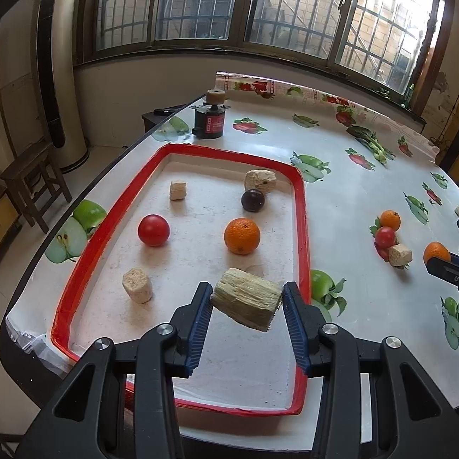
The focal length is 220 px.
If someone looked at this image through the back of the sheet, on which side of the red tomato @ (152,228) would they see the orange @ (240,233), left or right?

left

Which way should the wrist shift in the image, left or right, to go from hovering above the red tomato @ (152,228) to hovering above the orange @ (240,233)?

right

